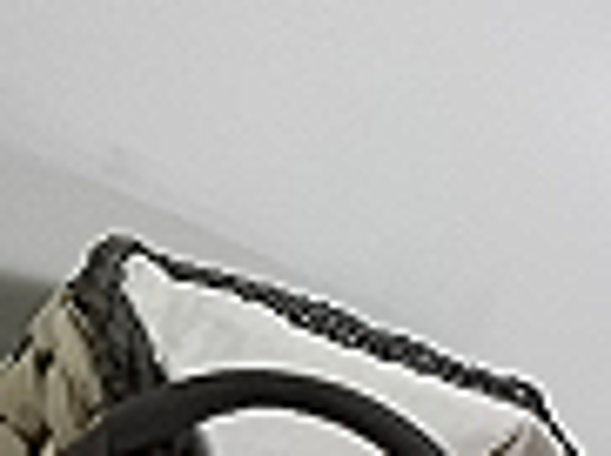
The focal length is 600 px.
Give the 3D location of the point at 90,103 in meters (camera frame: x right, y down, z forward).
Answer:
(-0.109, -0.063, 0.317)

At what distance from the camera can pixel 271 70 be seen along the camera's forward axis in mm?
343

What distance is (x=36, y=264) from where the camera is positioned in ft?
1.131

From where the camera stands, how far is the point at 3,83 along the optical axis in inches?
11.69

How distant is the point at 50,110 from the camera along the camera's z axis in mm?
312

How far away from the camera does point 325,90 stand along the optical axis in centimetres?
36.3

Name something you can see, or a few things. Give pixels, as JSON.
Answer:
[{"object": "handle", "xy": [285, 392]}, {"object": "weave", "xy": [30, 392]}]

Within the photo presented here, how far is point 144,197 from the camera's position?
1.164 ft

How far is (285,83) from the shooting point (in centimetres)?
35.1

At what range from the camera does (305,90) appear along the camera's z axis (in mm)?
358
